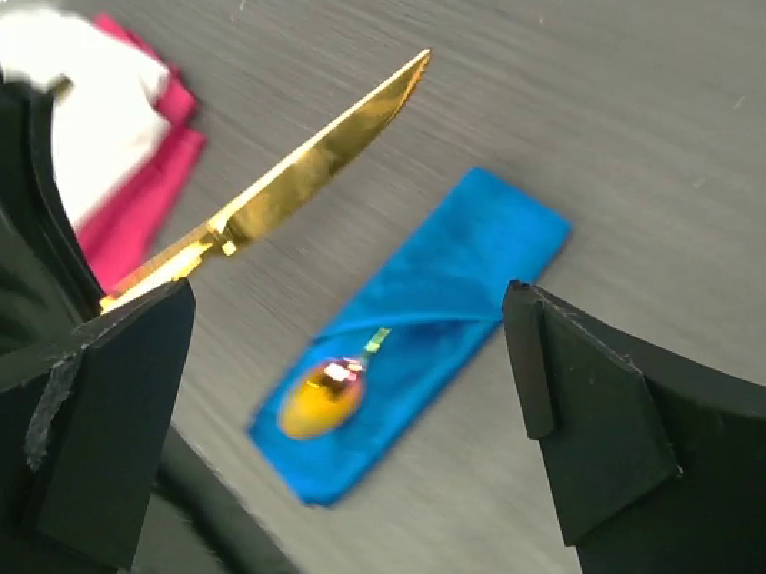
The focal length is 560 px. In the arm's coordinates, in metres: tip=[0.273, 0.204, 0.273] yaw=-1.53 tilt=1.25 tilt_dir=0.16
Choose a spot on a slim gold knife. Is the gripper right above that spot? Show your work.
Slim gold knife: at (290, 184)
Spot straight below the gripper: (486, 383)
Error right in the image ≈ -0.046 m
Error up in the image ≈ 0.064 m
Image right, in the arm's axes = (cos(yaw), sin(yaw)) = (cos(-1.53), sin(-1.53)) = (0.041, -0.999)
Image up, in the arm's axes = (-sin(yaw), cos(yaw)) = (0.999, 0.041)
Move = error right × image right + error up × image up = -0.046 × (0.041, -0.999) + 0.064 × (0.999, 0.041) = (0.062, 0.049) m
Target = tip + move = (0.273, 0.204) + (0.062, 0.049) = (0.335, 0.253) m
Length of the move = √(0.062² + 0.049²) = 0.079 m
Lined up (within 0.02 m)? 0.079 ≥ 0.02, so no
